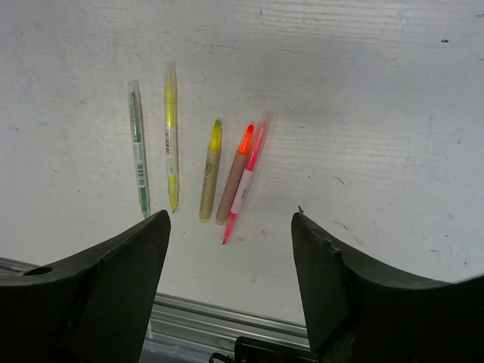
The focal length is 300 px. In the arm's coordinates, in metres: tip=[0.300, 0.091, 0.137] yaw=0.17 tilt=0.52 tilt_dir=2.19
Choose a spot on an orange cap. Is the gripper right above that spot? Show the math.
Orange cap: at (243, 150)
Spot straight below the gripper: (269, 148)
Gap right in the image ~ -0.022 m
Gap up in the image ~ -0.001 m
Image right, in the arm's axes = (cos(yaw), sin(yaw)) = (cos(0.17), sin(0.17)) = (0.986, 0.169)
Image up, in the arm's axes = (-sin(yaw), cos(yaw)) = (-0.169, 0.986)
Move = gap right * image right + gap up * image up = -0.022 * (0.986, 0.169) + (-0.001) * (-0.169, 0.986) = (-0.022, -0.005) m
New position = tip + move = (0.300, 0.091) + (-0.022, -0.005) = (0.278, 0.086) m
Length of the move = sqrt((-0.022)**2 + (-0.005)**2) = 0.023 m
Lined up (within 0.02 m)? 0.023 >= 0.02, so no
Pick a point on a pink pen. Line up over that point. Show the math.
Pink pen: at (244, 184)
Spot straight below the gripper: (269, 148)
Gap right in the image ~ -0.020 m
Gap up in the image ~ -0.034 m
Image right, in the arm's axes = (cos(yaw), sin(yaw)) = (cos(0.17), sin(0.17)) = (0.986, 0.169)
Image up, in the arm's axes = (-sin(yaw), cos(yaw)) = (-0.169, 0.986)
Move = gap right * image right + gap up * image up = -0.020 * (0.986, 0.169) + (-0.034) * (-0.169, 0.986) = (-0.014, -0.037) m
New position = tip + move = (0.300, 0.091) + (-0.014, -0.037) = (0.286, 0.054) m
Length of the move = sqrt((-0.014)**2 + (-0.037)**2) = 0.040 m
Lined up before moving (within 0.02 m)? 0.040 >= 0.02, so no
